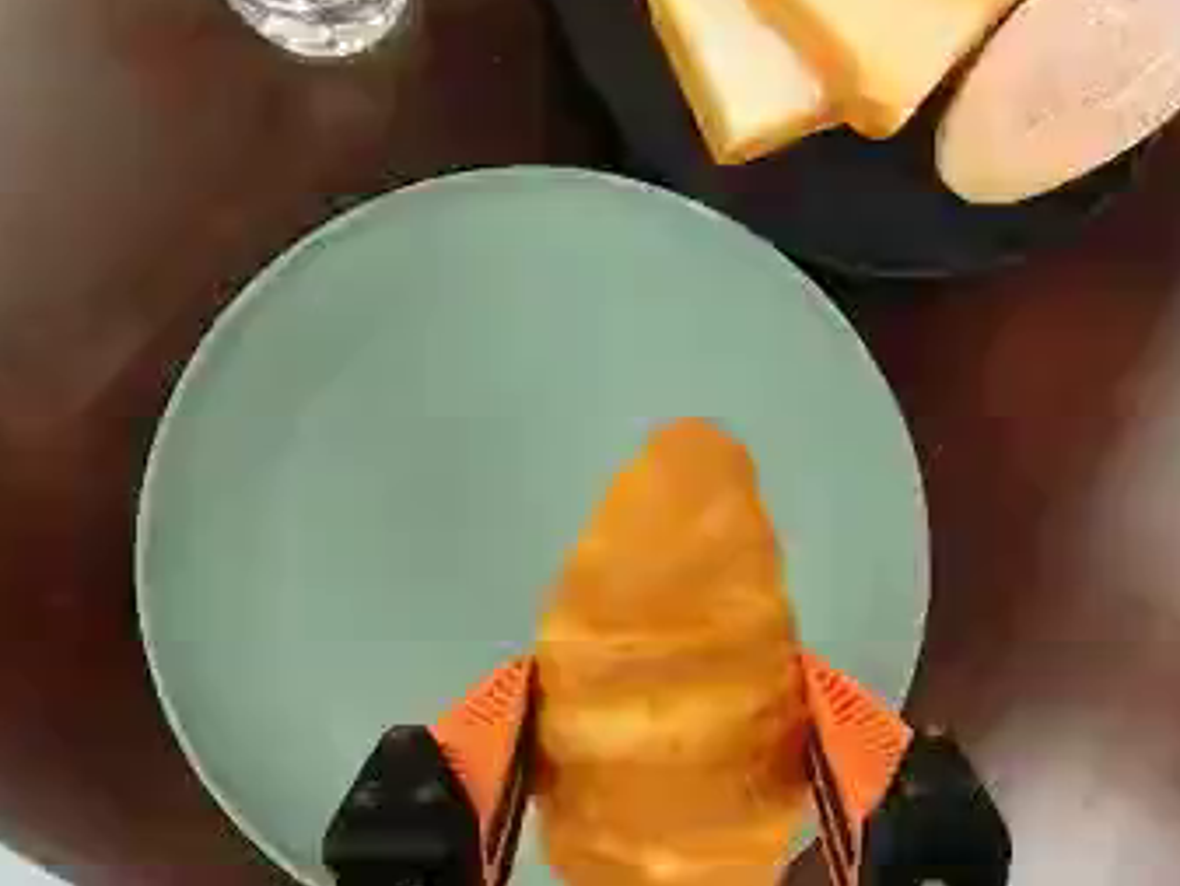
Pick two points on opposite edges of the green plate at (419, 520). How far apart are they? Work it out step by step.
True size ≈ 24.9 cm
Opposite edges: (141, 611), (880, 372)
Apparent size = √((880 − 141)² + (611 − 372)²) = 777 px
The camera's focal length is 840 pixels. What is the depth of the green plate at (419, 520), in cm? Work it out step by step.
Distance from the camera = focal length × true size ÷ apparent size = 840 × 24.9 ÷ 777 = 26.9 cm
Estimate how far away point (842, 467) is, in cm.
29.6
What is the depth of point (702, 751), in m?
0.165
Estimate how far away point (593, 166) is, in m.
0.298
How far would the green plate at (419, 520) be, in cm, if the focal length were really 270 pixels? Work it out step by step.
Distance from the camera = focal length × true size ÷ apparent size = 270 × 24.9 ÷ 777 = 8.7 cm
